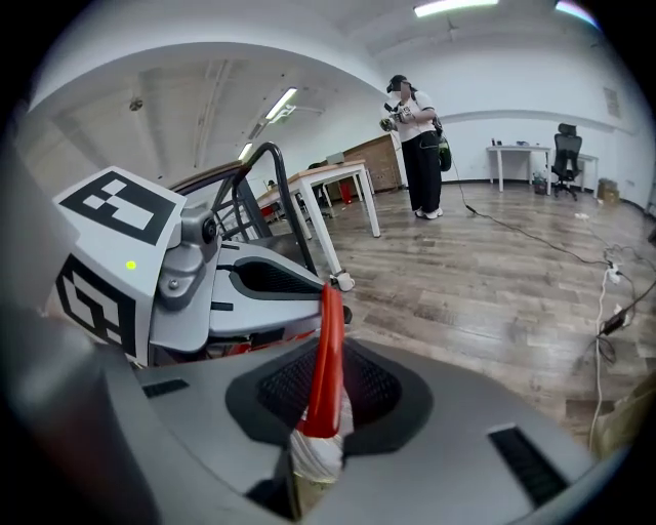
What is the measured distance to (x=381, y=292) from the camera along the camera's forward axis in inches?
35.28

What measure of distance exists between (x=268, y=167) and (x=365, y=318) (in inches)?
267.90

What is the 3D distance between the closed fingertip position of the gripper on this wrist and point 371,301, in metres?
0.814

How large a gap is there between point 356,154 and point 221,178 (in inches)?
168.96

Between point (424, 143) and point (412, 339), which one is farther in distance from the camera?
point (424, 143)

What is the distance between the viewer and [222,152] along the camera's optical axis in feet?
14.362

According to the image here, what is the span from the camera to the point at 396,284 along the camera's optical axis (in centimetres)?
90.8

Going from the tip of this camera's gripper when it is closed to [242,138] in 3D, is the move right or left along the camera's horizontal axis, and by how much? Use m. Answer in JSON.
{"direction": "left", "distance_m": 3.061}

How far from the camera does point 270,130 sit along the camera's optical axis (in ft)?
15.670

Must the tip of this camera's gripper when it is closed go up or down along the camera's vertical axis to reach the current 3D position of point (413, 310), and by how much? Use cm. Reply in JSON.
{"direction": "down", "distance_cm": 18.9}

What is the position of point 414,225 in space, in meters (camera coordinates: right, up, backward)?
(0.949, 0.415, -1.560)

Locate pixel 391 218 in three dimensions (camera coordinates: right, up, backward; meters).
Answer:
(0.841, 0.592, -1.970)

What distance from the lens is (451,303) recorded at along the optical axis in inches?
25.45

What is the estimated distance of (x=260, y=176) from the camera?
5343 mm

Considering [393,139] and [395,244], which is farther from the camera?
[393,139]

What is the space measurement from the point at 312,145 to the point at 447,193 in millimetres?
4364

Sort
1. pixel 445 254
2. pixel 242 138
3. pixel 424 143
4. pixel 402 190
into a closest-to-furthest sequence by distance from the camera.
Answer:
pixel 445 254 → pixel 424 143 → pixel 402 190 → pixel 242 138

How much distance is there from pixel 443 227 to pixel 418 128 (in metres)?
1.014

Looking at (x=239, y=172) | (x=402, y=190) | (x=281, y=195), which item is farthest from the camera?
(x=402, y=190)

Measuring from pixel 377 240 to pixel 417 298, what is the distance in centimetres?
88.0

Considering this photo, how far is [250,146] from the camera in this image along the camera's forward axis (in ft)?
13.483

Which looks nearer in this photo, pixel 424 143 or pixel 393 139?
pixel 424 143

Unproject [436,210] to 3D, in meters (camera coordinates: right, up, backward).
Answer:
(1.234, 0.597, -1.524)

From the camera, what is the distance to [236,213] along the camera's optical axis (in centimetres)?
73.6

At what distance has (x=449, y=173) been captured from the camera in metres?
2.758

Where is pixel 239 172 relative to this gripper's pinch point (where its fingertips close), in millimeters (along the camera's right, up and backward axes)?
(-381, 442, -453)

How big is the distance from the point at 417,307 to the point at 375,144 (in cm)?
438.2
